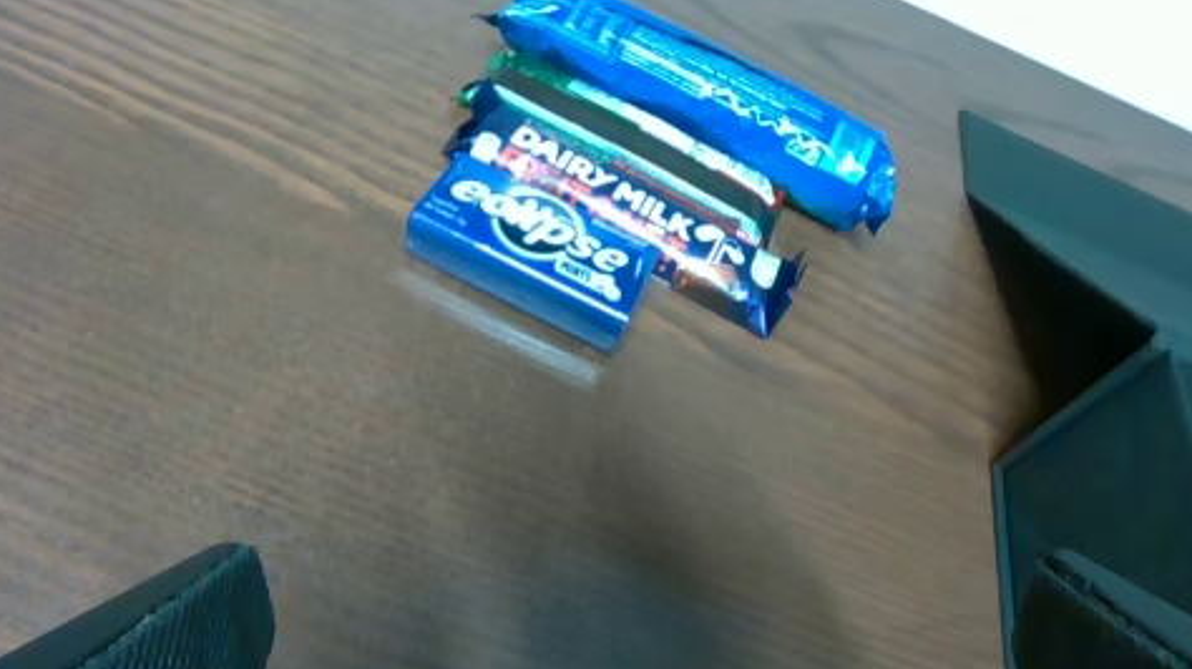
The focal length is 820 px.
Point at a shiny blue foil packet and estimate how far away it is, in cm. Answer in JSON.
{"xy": [627, 51], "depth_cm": 32.7}
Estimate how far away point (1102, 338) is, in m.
0.377
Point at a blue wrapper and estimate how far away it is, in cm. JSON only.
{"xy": [494, 227], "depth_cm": 26.6}
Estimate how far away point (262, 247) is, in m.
0.257
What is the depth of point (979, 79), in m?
0.501
